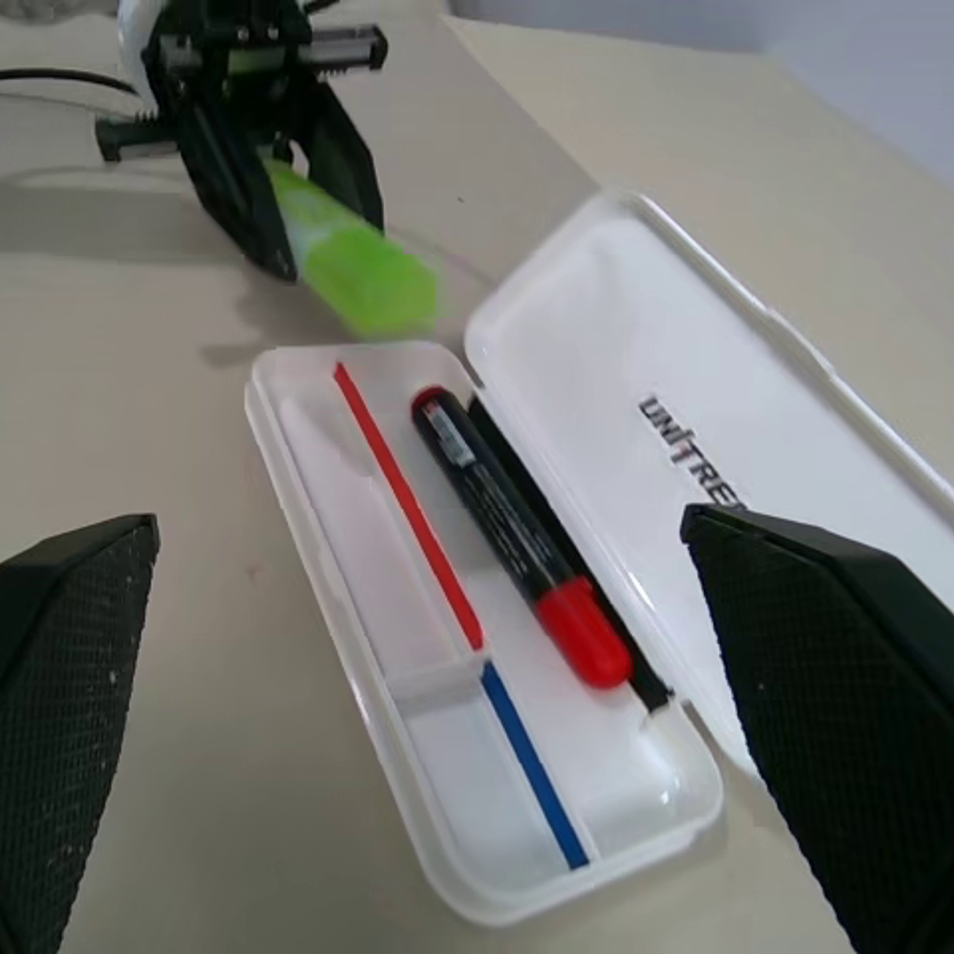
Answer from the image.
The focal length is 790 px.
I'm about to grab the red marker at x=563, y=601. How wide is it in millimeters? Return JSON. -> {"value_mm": 17}
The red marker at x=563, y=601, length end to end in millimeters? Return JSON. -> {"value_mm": 123}
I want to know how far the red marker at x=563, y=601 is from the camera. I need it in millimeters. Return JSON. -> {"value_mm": 245}
